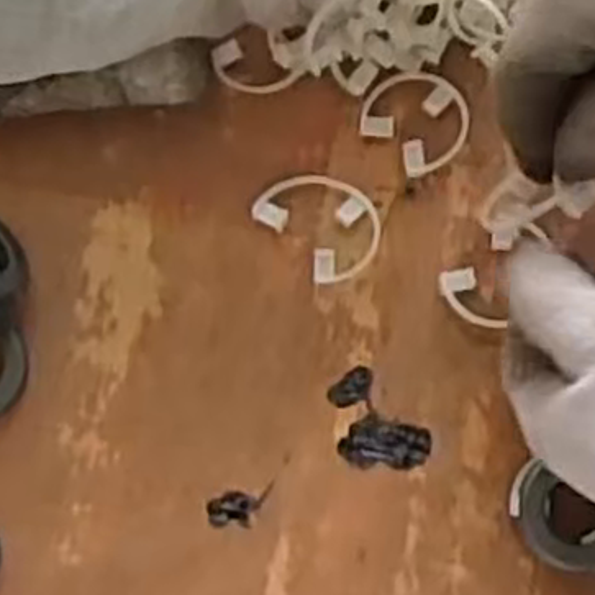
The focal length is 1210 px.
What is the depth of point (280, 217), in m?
0.49
